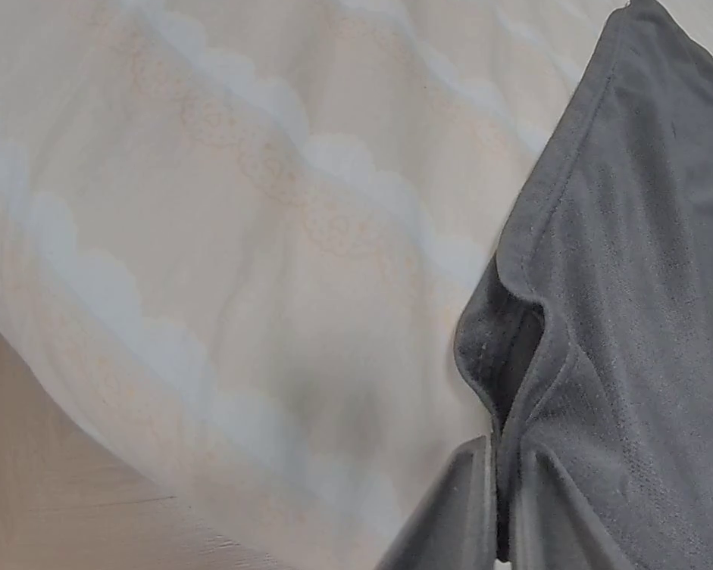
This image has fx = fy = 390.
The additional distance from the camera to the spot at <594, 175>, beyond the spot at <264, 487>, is 4.3cm.
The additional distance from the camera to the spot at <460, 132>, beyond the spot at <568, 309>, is 2.5cm.
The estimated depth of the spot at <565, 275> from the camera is 12.6cm.
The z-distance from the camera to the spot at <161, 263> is 11.1cm.
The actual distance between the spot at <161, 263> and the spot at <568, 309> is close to 12.7cm.
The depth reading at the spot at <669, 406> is 11.3cm.
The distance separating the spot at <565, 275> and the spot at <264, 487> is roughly 11.6cm.
